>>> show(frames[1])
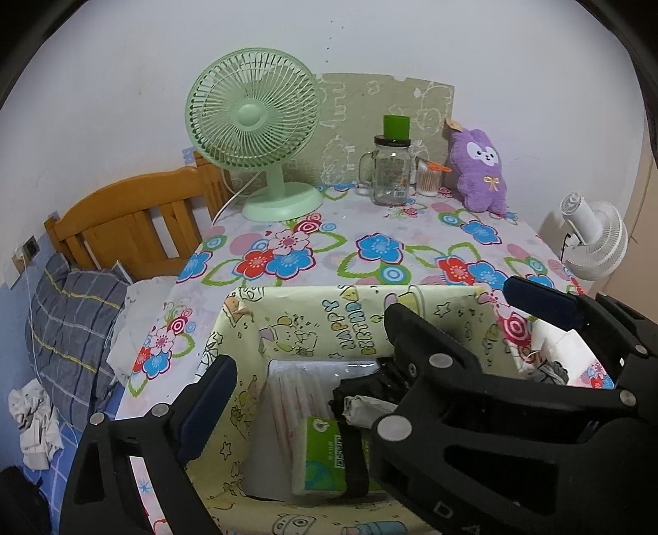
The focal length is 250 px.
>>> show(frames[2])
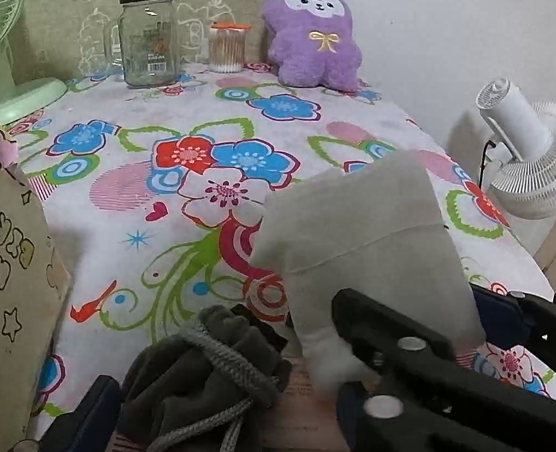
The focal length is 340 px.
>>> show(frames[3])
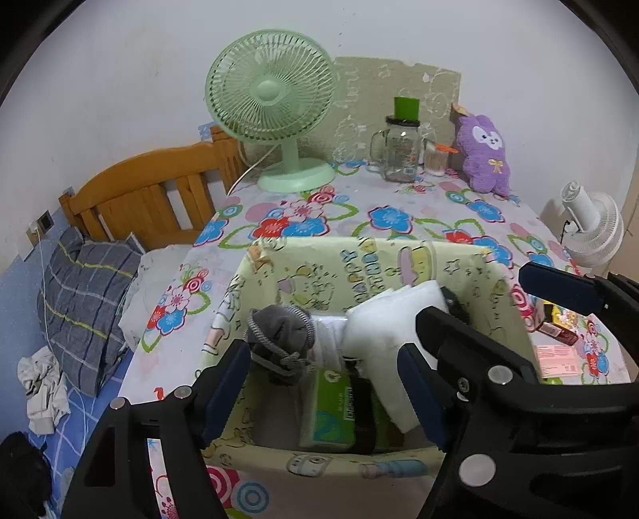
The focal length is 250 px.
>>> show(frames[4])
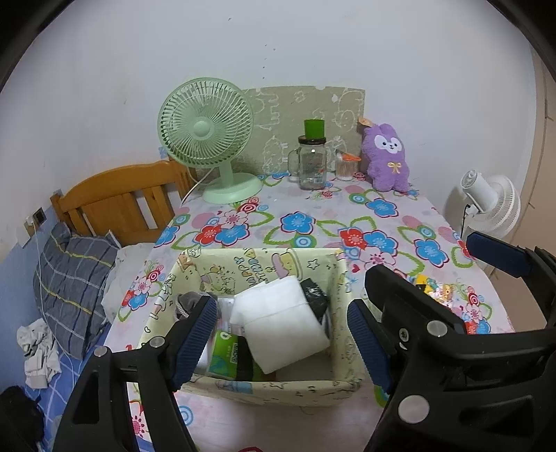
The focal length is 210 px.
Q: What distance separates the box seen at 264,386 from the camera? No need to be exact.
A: The depth is 13 cm.
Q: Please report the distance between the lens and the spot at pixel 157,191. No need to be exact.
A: 67 cm, roughly.
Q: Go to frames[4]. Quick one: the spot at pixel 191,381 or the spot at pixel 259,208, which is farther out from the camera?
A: I'd go with the spot at pixel 259,208.
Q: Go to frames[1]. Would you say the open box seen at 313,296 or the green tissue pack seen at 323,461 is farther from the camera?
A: The open box lies farther out.
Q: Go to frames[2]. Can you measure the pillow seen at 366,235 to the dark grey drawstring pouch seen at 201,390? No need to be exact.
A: 8 cm
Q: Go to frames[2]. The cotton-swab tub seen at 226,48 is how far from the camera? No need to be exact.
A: Looks like 46 cm.
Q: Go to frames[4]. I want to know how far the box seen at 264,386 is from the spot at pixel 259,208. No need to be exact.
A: approx 42 cm
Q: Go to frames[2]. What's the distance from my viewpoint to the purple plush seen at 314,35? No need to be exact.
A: Roughly 42 cm.
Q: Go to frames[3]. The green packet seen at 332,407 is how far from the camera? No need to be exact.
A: Approximately 13 cm.
